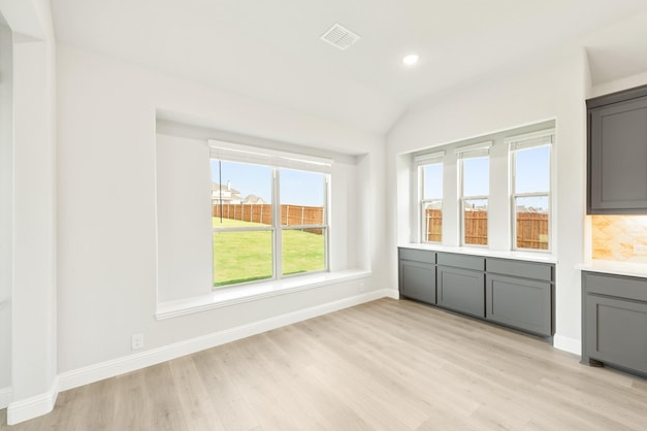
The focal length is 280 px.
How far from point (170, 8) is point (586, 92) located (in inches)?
152

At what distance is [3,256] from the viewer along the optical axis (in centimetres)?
197

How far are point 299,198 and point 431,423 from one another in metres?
3.07

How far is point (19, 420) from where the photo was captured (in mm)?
1832

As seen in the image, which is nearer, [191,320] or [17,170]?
[17,170]

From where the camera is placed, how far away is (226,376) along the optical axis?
236cm

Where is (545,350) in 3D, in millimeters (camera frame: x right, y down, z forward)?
(2235, 1359, 2779)

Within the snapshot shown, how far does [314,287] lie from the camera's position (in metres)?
3.74

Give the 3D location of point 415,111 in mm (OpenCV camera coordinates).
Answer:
(1384, -1561, 4177)

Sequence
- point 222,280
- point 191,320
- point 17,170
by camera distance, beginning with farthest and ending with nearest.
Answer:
point 222,280, point 191,320, point 17,170

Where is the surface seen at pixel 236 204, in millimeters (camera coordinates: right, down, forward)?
(-1116, -137, 3553)

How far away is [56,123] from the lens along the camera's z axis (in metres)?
2.18

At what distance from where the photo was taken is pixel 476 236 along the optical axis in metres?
4.01

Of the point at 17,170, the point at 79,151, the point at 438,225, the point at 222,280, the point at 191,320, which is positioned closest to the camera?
the point at 17,170

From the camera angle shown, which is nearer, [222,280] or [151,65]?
[151,65]

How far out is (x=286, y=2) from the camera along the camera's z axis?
2.19 meters

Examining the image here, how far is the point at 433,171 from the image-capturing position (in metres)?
4.46

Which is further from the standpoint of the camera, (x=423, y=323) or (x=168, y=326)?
(x=423, y=323)

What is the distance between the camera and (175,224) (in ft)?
10.00

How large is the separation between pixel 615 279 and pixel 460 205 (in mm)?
1982

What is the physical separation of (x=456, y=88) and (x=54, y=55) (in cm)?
407

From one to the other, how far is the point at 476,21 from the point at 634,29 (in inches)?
53.5

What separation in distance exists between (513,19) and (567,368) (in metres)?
3.07
